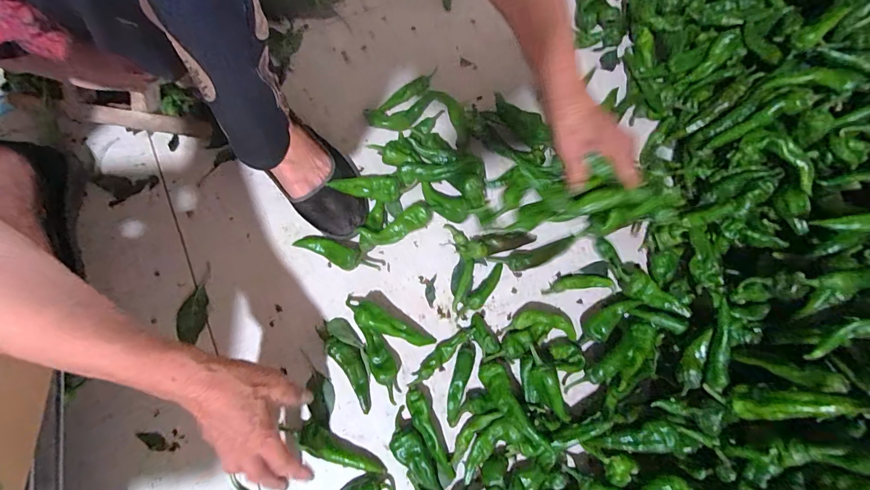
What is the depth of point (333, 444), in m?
0.416
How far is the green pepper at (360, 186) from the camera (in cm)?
49.5
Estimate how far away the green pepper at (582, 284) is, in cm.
49.1
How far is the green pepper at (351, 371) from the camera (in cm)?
45.7
